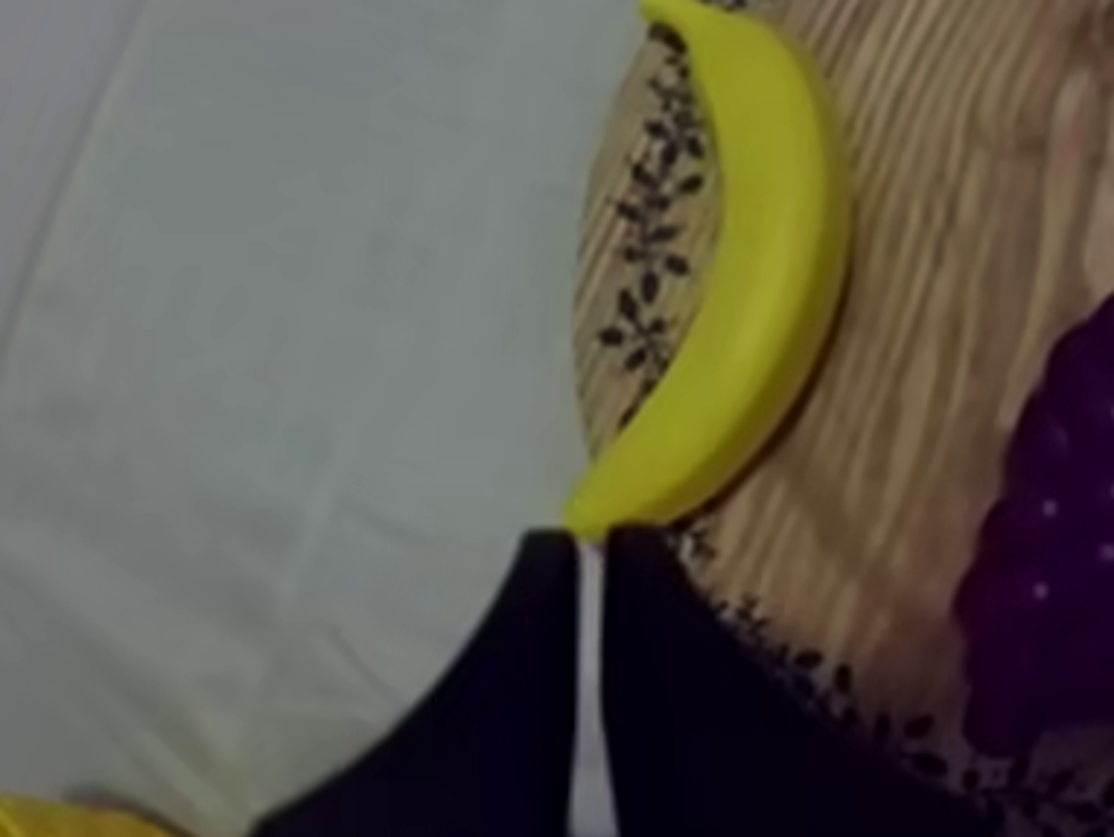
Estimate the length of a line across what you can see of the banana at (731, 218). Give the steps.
Actual size: about 14.2 cm
Edge pixels: (686, 511), (762, 21)
Apparent size = sqrt((762 - 686)^2 + (511 - 21)^2) = 496 px
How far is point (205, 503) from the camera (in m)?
0.425
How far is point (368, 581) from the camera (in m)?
0.381
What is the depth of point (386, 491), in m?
0.384
